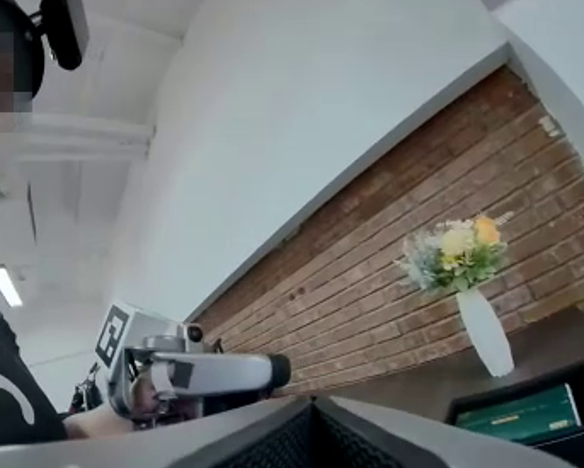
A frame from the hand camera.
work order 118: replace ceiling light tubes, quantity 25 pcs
**Question:** Quick one: depth of the surface at 486,96, in centimetres? Format: JSON
**Answer:** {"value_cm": 58.8}

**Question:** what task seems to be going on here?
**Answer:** someone using a hand-held gripper

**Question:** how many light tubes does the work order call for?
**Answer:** 25 pcs

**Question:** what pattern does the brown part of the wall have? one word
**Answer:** brick

**Question:** At what distance from the camera does the point at pixel 518,410 appear, in centimetres? Format: JSON
**Answer:** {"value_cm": 18.7}

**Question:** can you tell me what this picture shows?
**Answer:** a tilted view of a room with flowers in a white vase by a wall, a dark tray with something green in it, and a person's hand with a gripper-like device.

**Question:** In terms of depth, which comes first from the camera: the surface at 118,395 or the surface at 150,188? Format: JSON
**Answer:** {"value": "surface at 118,395"}

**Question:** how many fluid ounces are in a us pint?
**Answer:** 16 fluid ounces

**Question:** What's the camera depth reading for the surface at 257,251, in centimetres? Format: JSON
**Answer:** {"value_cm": 108.0}

